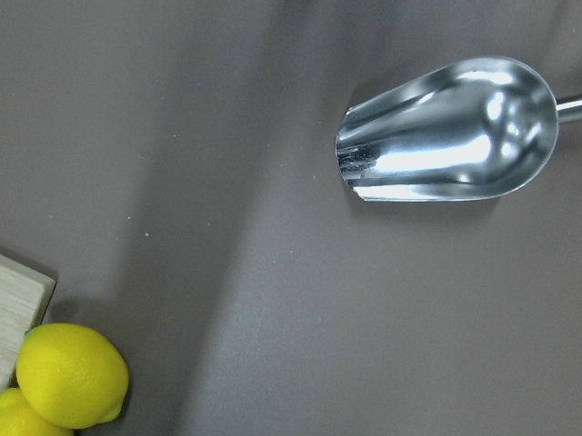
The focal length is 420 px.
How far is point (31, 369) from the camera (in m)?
0.303
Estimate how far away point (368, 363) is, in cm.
35.5
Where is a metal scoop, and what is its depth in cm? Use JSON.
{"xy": [466, 132], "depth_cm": 30.9}
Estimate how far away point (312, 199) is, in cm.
34.1
